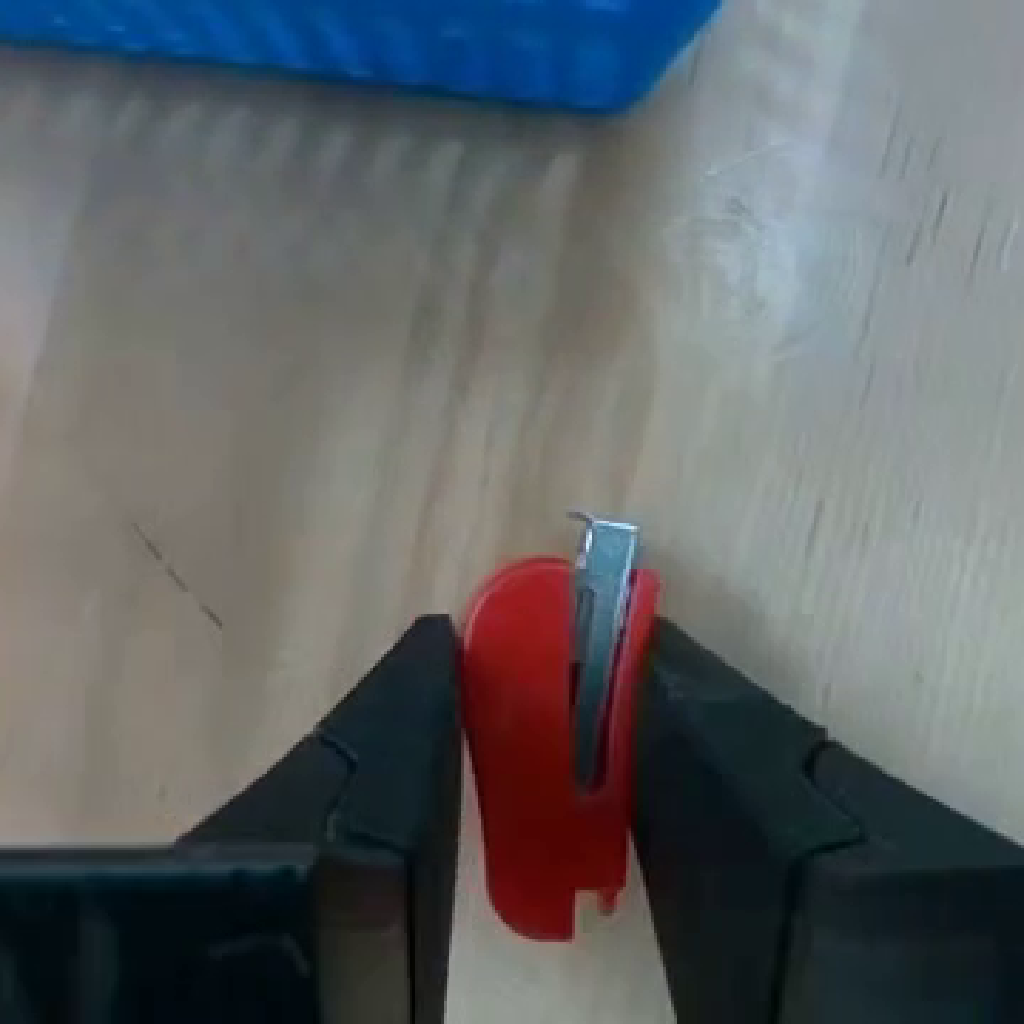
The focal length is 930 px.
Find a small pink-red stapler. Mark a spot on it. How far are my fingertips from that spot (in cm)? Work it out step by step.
Where the fingertips would meet: pixel (541, 682), depth ≈ 11.0 cm
Small pink-red stapler: pixel (541, 746), depth ≈ 9.3 cm
Forward = object depth − fingertip depth = 9.3 − 11.0 = -1.7 cm
Right of the fingertips ≈ -0.1 cm
Down from the fingertips ≈ 0.4 cm
Distance = √(forward² + right² + down²) = √((-1.7)² + (-0.1)² + 0.4²) = 1.7 cm
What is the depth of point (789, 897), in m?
0.062
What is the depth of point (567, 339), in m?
0.102
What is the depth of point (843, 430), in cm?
10.0
